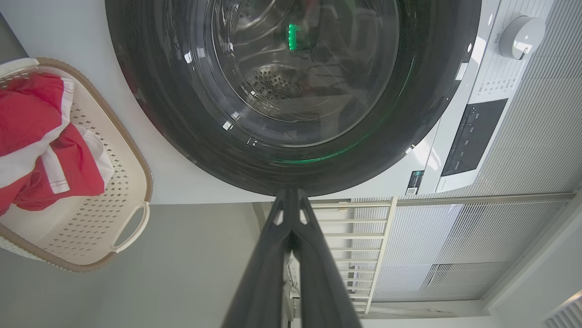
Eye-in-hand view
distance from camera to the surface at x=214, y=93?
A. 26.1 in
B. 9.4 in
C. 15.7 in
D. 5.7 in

C

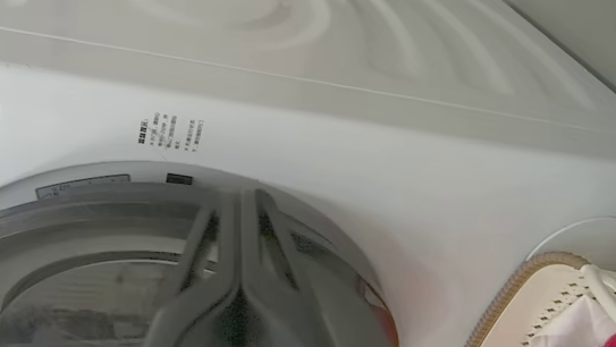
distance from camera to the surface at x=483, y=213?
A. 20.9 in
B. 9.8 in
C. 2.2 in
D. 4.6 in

A

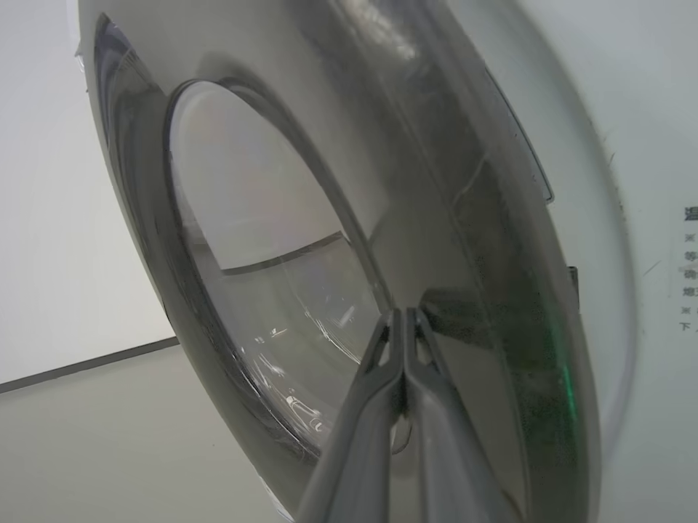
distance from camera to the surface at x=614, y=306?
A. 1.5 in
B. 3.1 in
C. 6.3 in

C

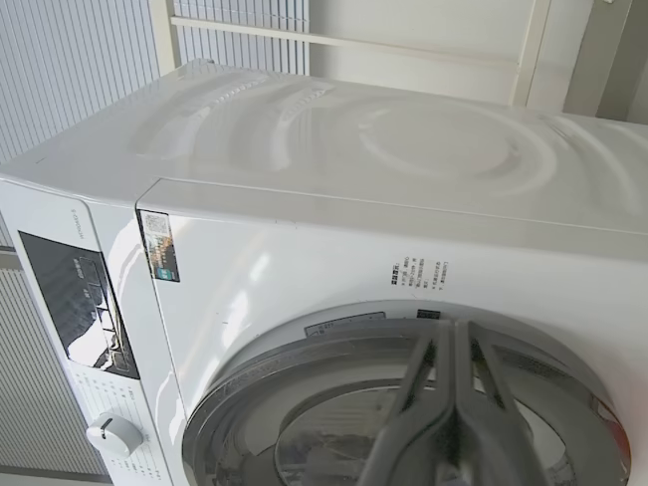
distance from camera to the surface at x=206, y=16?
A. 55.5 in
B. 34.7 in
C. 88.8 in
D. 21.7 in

A

